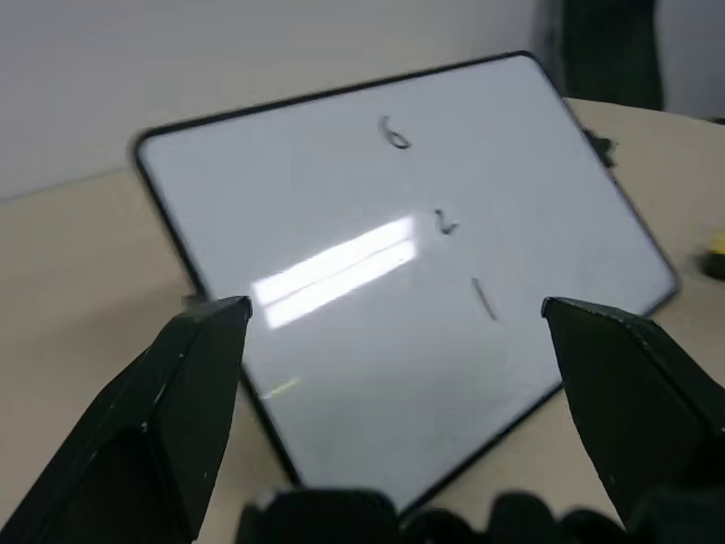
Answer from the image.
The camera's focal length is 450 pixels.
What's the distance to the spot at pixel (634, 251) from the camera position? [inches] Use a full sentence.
The z-distance from the camera to the spot at pixel (634, 251) is 11.7 in.
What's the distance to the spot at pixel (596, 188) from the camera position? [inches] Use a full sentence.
The z-distance from the camera to the spot at pixel (596, 188) is 11.9 in.
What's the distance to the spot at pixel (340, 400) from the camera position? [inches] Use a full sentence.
The z-distance from the camera to the spot at pixel (340, 400) is 7.5 in.
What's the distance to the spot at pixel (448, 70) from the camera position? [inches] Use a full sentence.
The z-distance from the camera to the spot at pixel (448, 70) is 11.4 in.
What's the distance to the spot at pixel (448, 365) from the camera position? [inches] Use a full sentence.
The z-distance from the camera to the spot at pixel (448, 365) is 8.5 in.
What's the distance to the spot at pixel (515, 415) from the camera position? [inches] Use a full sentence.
The z-distance from the camera to the spot at pixel (515, 415) is 8.7 in.
